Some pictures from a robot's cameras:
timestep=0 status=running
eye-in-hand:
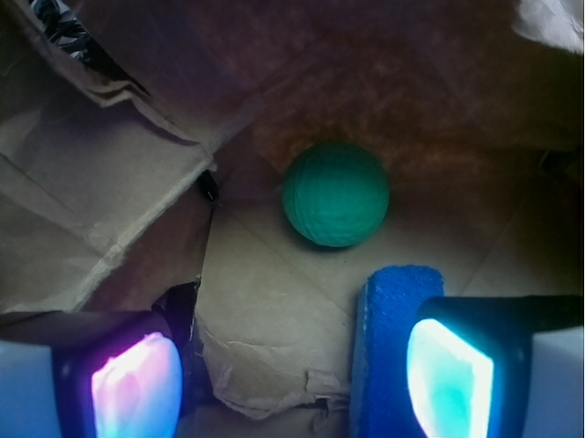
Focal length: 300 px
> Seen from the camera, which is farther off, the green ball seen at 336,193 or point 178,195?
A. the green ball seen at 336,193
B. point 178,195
A. the green ball seen at 336,193
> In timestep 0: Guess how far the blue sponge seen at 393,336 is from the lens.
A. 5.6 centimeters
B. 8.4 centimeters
B. 8.4 centimeters
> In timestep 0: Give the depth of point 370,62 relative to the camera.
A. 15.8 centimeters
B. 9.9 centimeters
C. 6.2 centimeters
B. 9.9 centimeters
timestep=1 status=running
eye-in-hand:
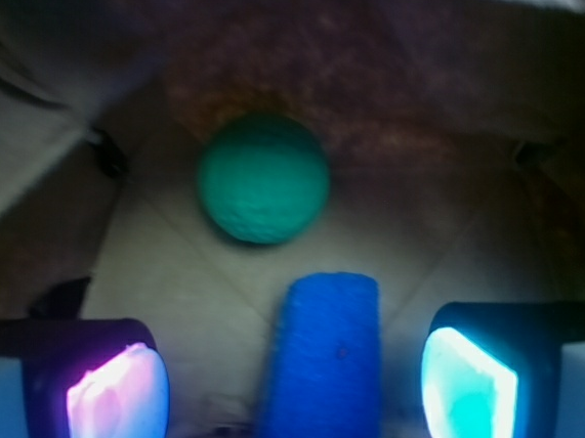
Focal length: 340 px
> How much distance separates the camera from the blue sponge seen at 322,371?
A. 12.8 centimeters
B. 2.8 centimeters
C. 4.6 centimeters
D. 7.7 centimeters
D. 7.7 centimeters
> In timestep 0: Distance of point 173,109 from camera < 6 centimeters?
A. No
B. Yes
A. No
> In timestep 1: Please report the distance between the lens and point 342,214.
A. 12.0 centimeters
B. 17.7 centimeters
A. 12.0 centimeters
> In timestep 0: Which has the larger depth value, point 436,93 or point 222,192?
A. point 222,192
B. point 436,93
A. point 222,192
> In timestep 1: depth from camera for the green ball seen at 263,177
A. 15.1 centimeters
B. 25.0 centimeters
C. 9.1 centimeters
C. 9.1 centimeters
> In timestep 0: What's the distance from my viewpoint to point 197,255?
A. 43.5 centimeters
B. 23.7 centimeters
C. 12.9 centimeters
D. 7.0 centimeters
C. 12.9 centimeters
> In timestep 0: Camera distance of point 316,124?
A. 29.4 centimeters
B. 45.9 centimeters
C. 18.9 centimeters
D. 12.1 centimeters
D. 12.1 centimeters
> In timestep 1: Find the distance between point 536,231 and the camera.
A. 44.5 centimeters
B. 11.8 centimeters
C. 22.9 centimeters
B. 11.8 centimeters
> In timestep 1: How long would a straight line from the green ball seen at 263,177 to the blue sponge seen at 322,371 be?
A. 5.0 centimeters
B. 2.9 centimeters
A. 5.0 centimeters
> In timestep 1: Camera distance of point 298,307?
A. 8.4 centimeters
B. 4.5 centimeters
A. 8.4 centimeters
